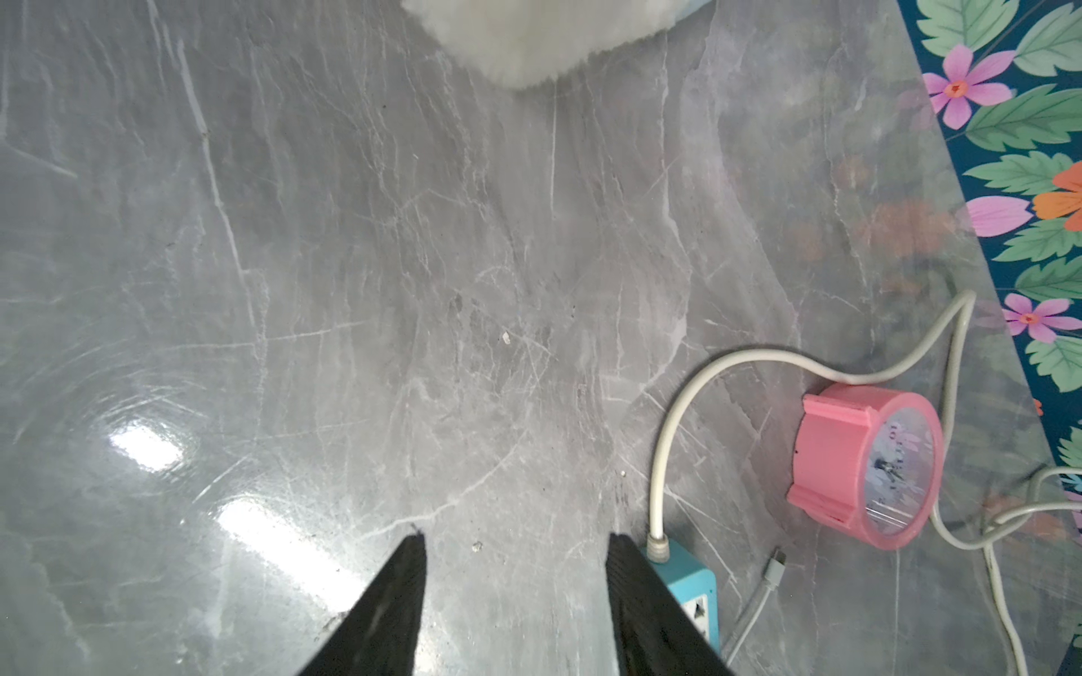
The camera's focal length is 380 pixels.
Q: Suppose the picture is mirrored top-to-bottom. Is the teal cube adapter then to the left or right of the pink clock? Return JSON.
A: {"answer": "left"}
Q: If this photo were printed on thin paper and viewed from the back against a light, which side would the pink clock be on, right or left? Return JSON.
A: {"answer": "left"}
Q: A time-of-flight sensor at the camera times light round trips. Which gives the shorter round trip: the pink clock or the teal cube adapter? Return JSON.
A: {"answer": "the teal cube adapter"}
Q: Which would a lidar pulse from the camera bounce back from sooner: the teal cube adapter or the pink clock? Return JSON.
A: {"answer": "the teal cube adapter"}
